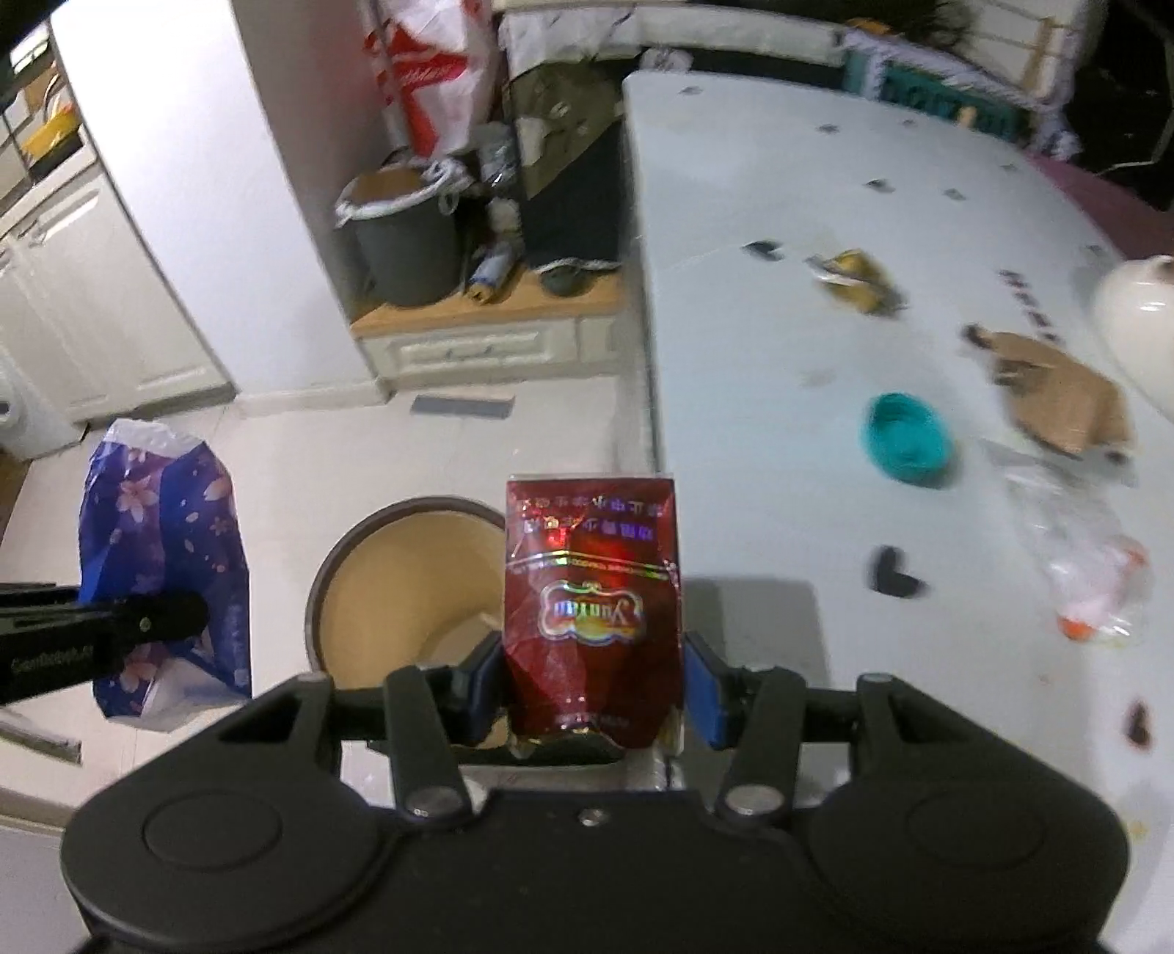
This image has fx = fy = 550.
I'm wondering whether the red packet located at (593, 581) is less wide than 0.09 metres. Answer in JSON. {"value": true}
